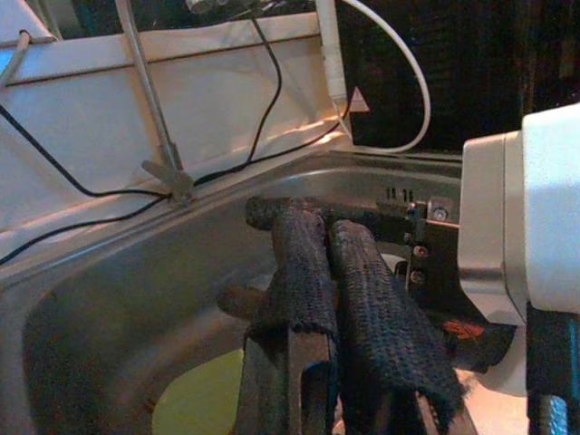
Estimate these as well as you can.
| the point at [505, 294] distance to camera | 9.0 centimetres |
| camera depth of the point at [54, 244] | 48.6 centimetres |
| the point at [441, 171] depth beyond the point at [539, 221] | 42.4 centimetres |
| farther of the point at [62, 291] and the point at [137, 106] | The point at [137, 106] |
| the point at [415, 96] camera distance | 53.5 centimetres |
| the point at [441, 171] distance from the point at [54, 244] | 53.8 centimetres |
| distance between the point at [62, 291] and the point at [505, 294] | 44.5 centimetres |
